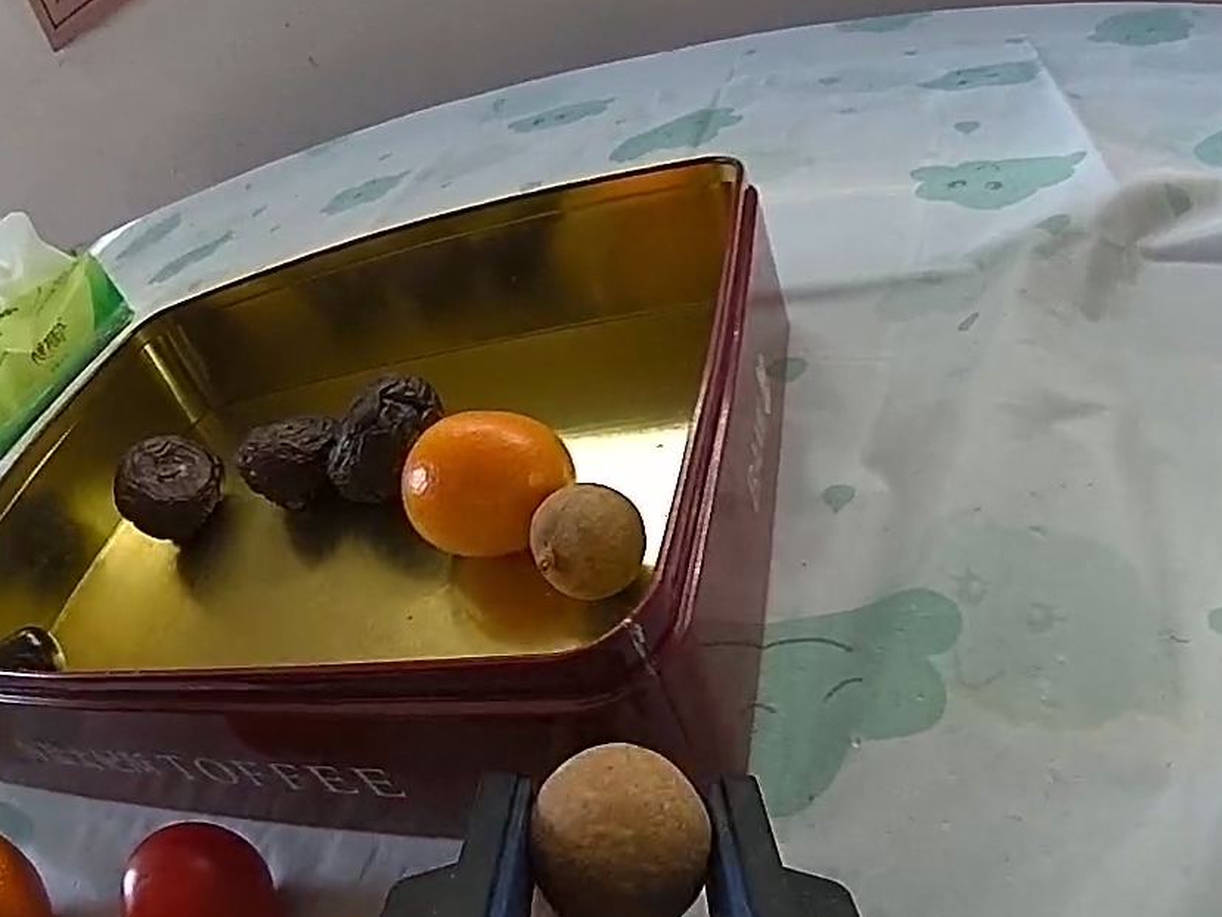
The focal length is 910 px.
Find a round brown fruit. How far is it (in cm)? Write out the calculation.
Pixel: (589, 544)
Endpoints: (588, 483), (588, 600)
Apparent size = 600 - 483 = 117 px
True size ≈ 2.4 cm
Distance = focal length * true size / apparent size = 910 * 2.4 / 117 = 18.7 cm
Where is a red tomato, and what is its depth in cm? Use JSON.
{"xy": [195, 897], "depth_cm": 14.5}
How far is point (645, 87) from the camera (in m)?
0.474
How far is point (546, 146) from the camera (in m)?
0.446
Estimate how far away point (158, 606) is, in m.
0.256
